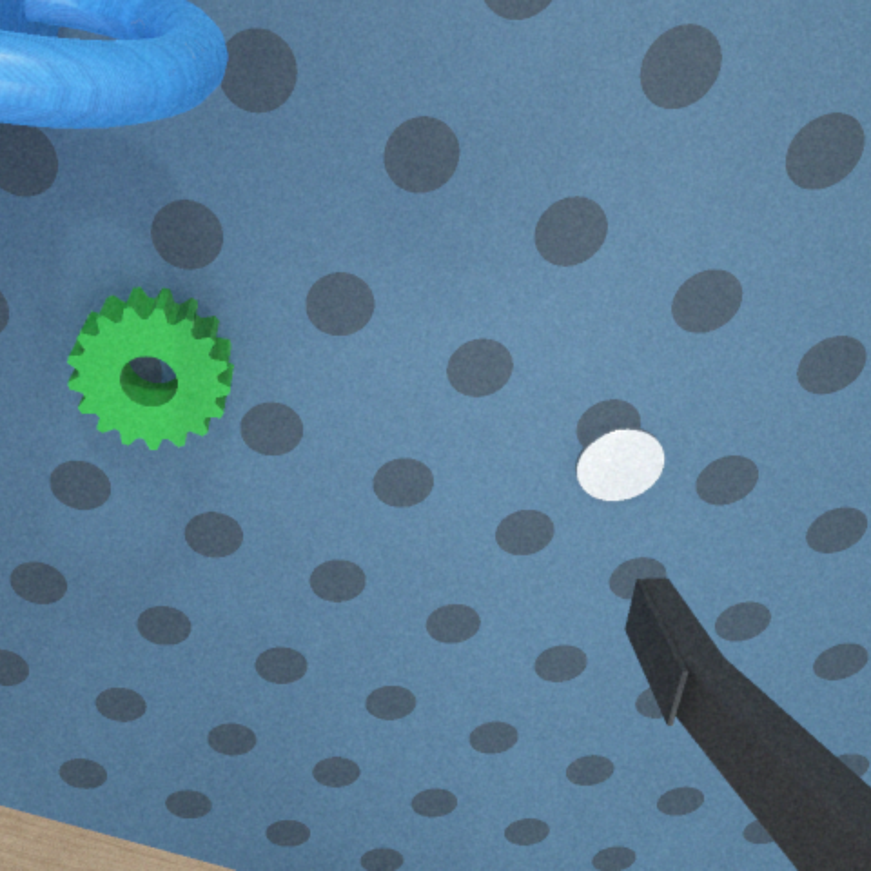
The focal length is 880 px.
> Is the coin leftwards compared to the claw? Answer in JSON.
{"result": false}
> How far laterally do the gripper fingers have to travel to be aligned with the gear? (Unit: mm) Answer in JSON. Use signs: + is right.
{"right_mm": -42}
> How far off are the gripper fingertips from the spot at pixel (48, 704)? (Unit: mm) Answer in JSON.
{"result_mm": 187}
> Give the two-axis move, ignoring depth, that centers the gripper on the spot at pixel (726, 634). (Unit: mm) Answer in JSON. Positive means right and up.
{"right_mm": 131, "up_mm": -101}
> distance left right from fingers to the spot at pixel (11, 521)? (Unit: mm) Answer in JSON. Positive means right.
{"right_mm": -84}
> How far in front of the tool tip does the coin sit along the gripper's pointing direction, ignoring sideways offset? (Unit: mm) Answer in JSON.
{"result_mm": 94}
